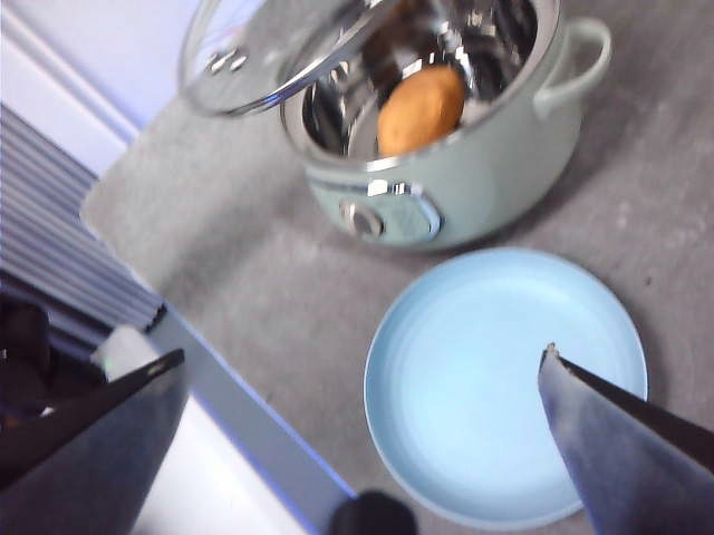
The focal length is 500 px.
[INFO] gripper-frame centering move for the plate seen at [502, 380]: 10.3 cm to the right; 14.4 cm down.
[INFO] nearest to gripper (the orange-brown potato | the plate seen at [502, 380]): The plate.
